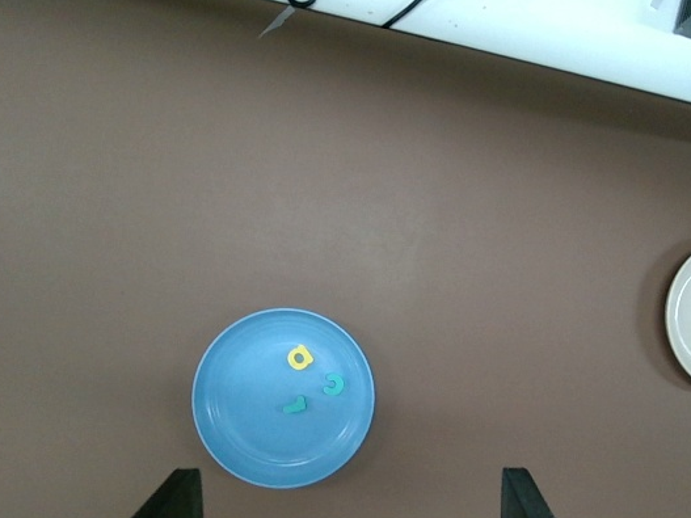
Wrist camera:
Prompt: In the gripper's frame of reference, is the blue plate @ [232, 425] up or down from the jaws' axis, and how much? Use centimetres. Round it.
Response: down by 13

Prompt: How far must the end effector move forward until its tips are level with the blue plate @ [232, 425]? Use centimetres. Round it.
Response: 39

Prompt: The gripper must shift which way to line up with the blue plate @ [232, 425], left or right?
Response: left

